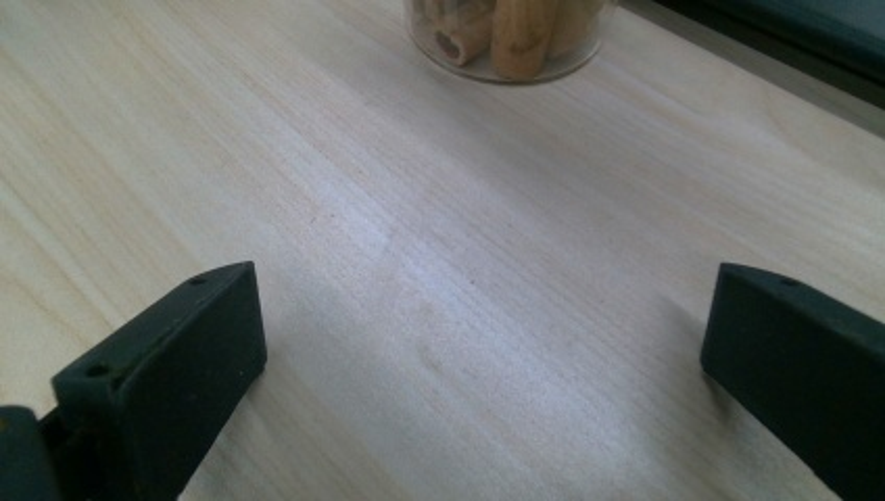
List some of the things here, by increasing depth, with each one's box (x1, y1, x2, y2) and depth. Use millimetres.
- brown cinnamon stick: [491, 0, 559, 81], 117 mm
- clear glass jar: [405, 0, 616, 84], 122 mm
- brown cinnamon stick: [434, 0, 495, 67], 123 mm

